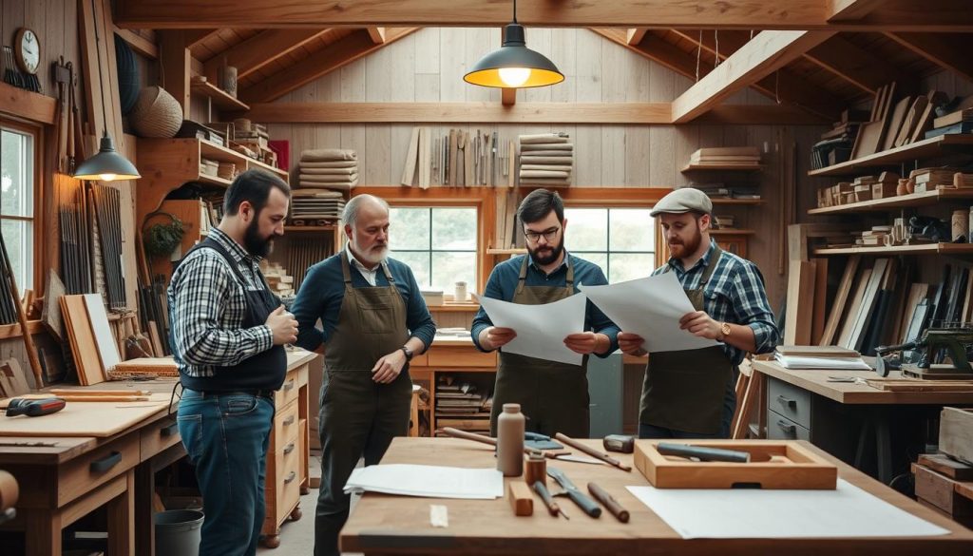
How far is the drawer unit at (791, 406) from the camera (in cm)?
436.3
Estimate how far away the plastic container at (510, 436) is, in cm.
215.0
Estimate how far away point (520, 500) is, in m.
1.807
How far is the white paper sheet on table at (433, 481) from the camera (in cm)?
204.1
